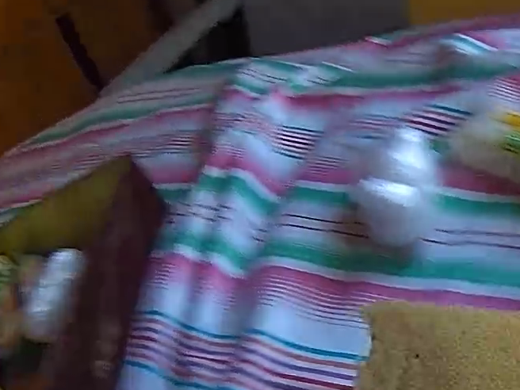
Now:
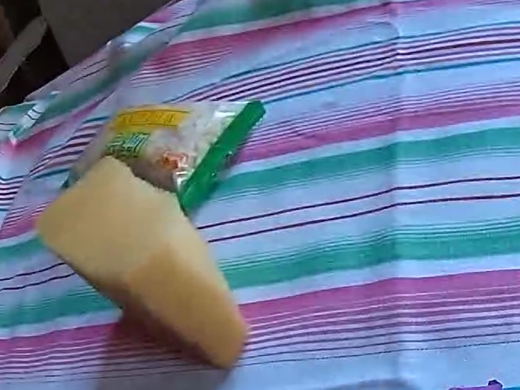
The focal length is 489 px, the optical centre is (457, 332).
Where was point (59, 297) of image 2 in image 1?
[435, 260]
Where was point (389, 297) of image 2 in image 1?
out of view
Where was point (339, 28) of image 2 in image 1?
out of view
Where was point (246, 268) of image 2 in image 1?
out of view
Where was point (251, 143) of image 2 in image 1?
out of view
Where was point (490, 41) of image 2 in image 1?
out of view
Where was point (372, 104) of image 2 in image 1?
out of view
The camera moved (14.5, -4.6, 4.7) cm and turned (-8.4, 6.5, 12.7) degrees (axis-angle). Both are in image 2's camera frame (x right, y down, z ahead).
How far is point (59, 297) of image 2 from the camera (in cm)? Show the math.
In image 1: (435, 260)
Lens distortion: too large to triangulate
Depth ~ 17.8 cm
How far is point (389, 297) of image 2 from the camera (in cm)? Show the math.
In image 1: out of view, so can't triangulate
Depth ~ 15.6 cm
